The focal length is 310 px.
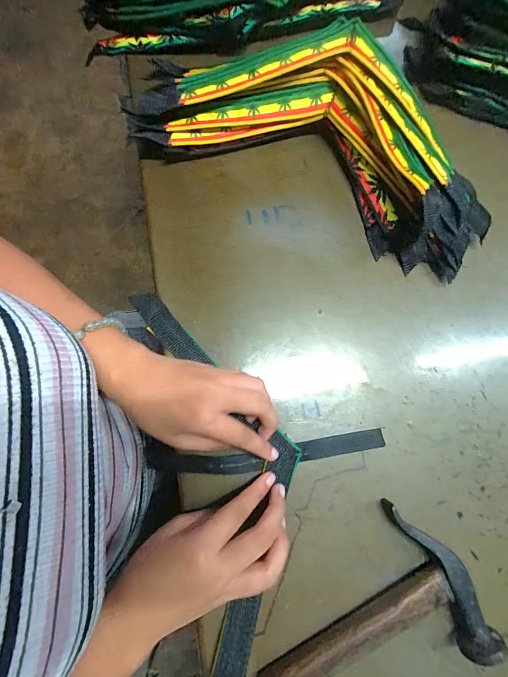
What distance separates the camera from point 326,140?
0.334 meters

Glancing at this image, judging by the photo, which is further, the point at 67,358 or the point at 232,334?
the point at 232,334

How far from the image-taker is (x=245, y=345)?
0.983ft

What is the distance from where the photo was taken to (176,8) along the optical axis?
0.338 metres

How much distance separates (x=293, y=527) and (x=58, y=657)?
0.174 metres

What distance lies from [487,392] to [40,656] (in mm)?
368

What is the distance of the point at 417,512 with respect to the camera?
0.274 meters

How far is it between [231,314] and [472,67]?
14.43 inches

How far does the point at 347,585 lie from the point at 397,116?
0.429 meters

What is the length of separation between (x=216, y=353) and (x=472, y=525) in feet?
0.906

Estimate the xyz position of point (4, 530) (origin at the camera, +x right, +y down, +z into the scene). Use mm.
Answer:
(-119, 92, 148)

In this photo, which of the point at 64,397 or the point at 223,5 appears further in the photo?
the point at 223,5

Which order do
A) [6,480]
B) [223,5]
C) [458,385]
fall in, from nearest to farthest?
1. [6,480]
2. [458,385]
3. [223,5]

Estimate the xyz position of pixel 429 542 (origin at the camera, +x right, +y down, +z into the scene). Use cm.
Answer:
(14.3, 16.5, 25.1)

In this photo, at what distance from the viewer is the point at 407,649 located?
25.7 centimetres

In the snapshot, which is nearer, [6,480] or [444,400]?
[6,480]

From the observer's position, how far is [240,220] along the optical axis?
33.0 centimetres

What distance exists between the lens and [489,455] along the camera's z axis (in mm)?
282

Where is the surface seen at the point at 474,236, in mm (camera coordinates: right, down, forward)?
(219, -101, 307)

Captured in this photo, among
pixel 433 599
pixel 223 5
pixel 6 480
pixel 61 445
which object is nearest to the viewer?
pixel 6 480

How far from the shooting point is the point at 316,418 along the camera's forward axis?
292mm

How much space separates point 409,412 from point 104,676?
0.306 m

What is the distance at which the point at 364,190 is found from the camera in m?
0.320
